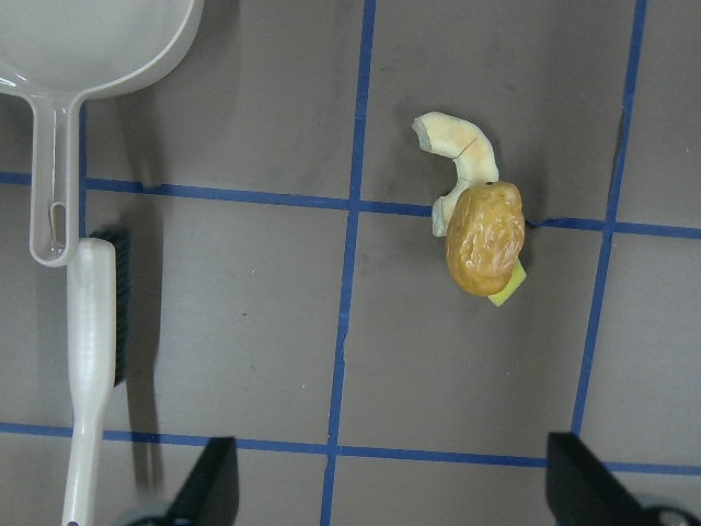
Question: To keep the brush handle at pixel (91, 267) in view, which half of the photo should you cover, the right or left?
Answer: right

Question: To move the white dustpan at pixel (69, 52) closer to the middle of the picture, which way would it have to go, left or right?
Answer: right

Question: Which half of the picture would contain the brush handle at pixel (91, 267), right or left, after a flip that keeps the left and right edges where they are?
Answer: left

